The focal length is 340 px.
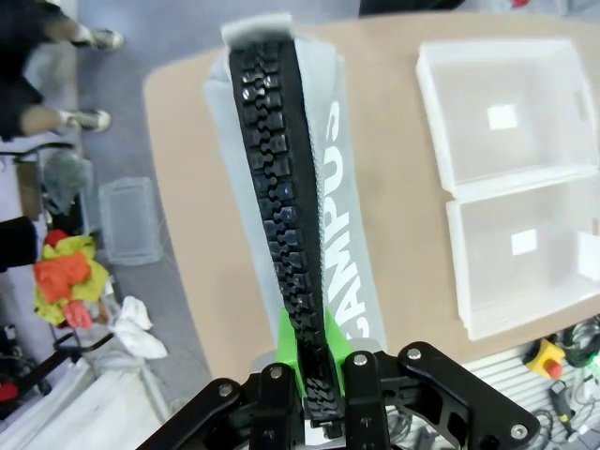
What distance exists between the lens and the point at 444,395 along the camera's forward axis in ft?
0.291

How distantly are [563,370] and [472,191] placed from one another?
0.670m

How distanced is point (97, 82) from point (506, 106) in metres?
1.655

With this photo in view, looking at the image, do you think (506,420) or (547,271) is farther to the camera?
(547,271)

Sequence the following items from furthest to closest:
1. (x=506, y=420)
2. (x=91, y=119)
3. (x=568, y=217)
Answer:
1. (x=91, y=119)
2. (x=568, y=217)
3. (x=506, y=420)

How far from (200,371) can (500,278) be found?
1473mm

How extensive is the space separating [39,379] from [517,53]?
211.1 centimetres

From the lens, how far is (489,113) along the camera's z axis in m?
0.458

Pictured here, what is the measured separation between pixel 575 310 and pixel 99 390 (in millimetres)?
1877

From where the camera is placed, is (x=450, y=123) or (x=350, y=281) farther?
(x=450, y=123)

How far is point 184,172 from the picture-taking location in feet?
1.674

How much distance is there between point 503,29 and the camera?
1.406ft

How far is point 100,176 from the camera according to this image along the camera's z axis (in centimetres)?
140.5

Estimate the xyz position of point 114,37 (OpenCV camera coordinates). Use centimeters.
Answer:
(-86.2, -88.8, 122.7)

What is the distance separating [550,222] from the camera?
0.478 m

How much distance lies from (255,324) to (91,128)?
1322mm

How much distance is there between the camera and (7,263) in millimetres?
1034

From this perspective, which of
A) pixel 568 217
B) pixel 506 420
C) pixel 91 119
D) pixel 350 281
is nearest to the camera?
pixel 506 420

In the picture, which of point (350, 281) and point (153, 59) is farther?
point (153, 59)

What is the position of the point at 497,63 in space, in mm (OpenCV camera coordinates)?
(316, -270, 440)

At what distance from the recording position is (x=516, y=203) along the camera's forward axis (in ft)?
1.572

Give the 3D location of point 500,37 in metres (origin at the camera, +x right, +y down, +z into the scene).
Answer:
(0.329, -0.319, 0.433)

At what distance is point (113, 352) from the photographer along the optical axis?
159.5cm
